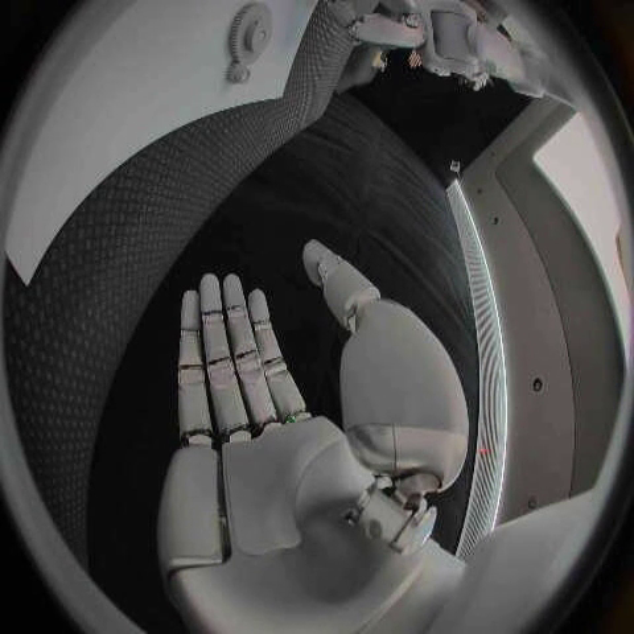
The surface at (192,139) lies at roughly 122 mm from the camera.
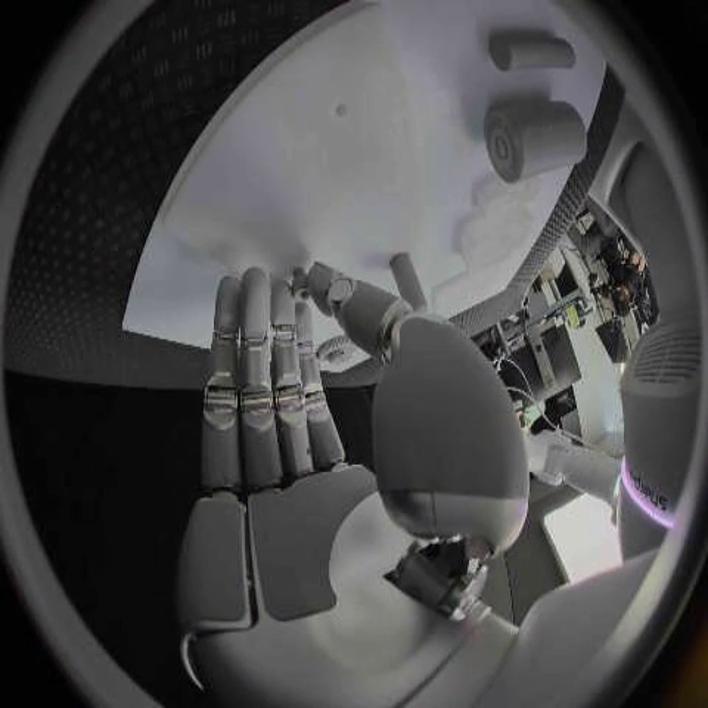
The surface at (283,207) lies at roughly 84 mm from the camera.
